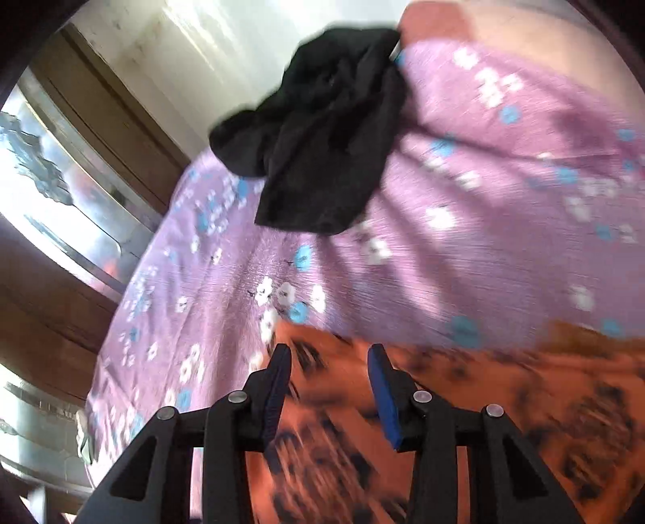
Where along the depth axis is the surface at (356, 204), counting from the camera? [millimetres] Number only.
220
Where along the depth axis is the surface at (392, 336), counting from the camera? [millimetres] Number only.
159
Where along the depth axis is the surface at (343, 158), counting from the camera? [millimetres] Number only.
237
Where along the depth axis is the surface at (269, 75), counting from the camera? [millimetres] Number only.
488
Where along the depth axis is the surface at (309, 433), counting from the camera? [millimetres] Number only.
120
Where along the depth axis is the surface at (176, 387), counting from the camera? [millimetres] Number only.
209
